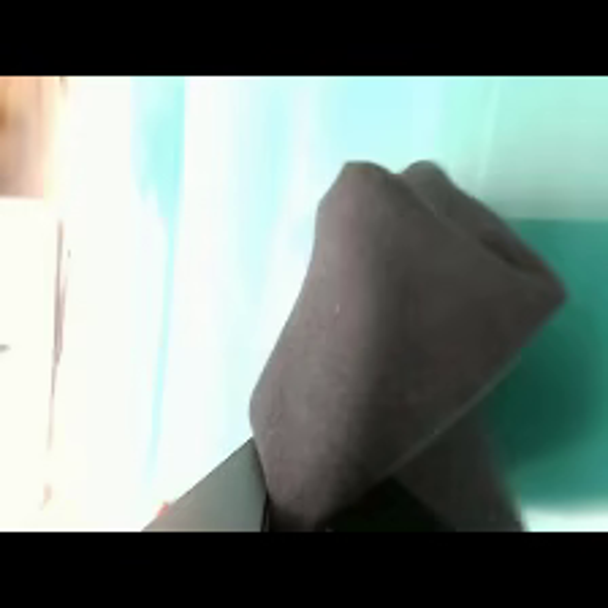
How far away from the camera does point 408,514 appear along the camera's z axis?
0.11 meters

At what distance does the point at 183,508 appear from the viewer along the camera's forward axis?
0.376 feet
